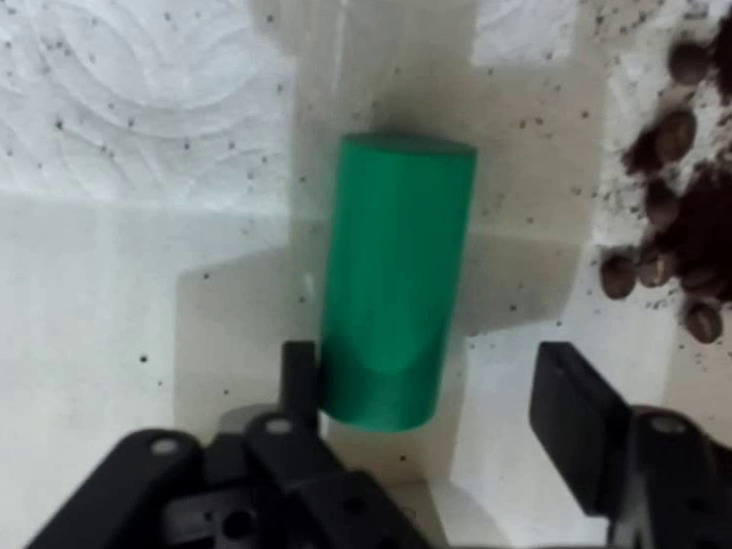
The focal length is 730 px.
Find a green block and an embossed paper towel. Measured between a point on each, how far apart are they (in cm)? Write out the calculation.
Green block: at (398, 273), depth ≈ 14.3 cm
Embossed paper towel: at (45, 124), depth ≈ 16.0 cm
Gap across the image ≈ 8.2 cm
Depth gap = 16.0 - 14.3 = 1.7 cm
Straight-line distance = √(gap across the image² + depth gap²) = √(8.2² + 1.7²) = 8.4 cm
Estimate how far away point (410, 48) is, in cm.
15.6
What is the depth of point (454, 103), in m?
0.160
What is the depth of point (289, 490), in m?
0.104
